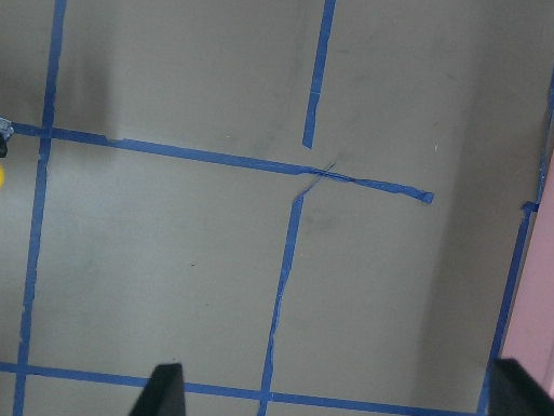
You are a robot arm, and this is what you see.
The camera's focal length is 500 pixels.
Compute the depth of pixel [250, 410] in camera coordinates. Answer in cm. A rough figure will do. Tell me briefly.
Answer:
Pixel [250, 410] sits about 52 cm away.
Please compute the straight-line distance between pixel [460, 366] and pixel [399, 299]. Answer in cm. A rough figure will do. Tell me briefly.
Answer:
It comes to 10 cm.
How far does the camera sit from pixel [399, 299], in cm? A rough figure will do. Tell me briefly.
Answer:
Roughly 51 cm from the viewpoint.
